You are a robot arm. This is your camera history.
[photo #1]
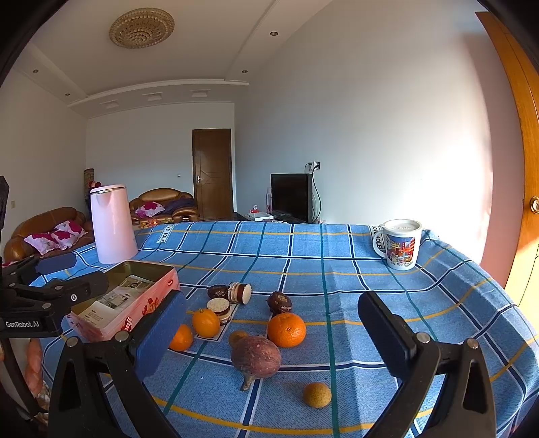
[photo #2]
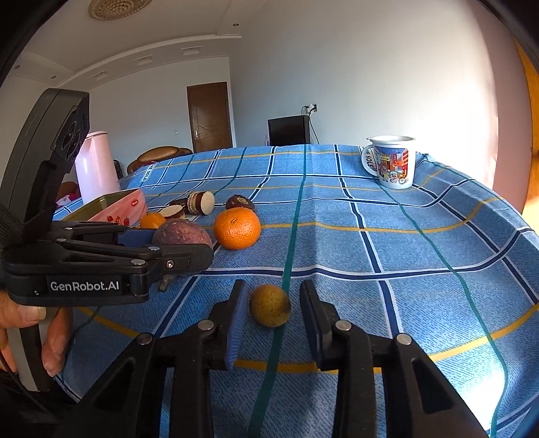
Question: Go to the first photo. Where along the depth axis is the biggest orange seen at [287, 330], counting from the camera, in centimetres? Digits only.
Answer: 22

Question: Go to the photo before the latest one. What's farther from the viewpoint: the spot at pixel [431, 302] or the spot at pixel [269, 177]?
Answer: spot at pixel [269, 177]

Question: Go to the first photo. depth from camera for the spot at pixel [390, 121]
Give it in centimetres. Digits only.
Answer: 101

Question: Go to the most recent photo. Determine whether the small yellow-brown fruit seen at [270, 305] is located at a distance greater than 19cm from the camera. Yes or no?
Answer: No

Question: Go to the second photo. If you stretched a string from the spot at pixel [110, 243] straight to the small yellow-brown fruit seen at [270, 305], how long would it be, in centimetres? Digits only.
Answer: 14

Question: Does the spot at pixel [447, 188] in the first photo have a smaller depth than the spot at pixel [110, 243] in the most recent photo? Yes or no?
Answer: No

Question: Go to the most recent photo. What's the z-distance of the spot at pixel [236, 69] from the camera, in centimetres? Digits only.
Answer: 306

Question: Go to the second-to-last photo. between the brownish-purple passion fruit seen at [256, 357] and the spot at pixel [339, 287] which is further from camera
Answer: spot at pixel [339, 287]

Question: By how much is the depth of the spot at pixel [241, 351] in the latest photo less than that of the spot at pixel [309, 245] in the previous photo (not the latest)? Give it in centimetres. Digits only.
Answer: 41

